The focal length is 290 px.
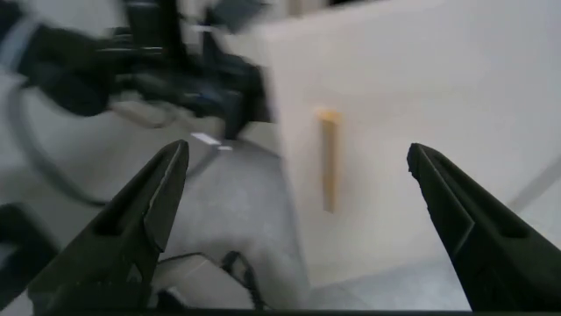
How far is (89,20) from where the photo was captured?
59.6cm

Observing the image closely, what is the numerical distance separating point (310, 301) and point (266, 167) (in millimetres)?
483

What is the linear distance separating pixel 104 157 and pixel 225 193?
0.407 meters

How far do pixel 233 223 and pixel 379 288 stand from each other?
0.483 metres

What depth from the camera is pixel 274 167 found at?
1.076 metres

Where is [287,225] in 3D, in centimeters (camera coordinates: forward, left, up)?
(92.6, -2.4, -22.0)

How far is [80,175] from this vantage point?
0.724m

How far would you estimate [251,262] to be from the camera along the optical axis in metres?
0.870

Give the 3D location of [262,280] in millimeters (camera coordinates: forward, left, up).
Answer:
(832, 52, -359)

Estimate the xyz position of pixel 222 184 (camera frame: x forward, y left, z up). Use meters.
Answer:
(1.054, 0.213, -0.103)

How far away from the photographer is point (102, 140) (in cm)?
72.5

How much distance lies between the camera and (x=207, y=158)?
3.524 feet

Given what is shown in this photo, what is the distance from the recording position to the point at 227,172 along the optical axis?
3.556 feet

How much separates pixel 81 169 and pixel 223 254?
460 mm

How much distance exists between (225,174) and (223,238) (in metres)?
0.249

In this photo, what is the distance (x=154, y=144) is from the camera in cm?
86.5

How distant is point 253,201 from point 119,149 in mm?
445

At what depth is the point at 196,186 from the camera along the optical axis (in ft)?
3.493
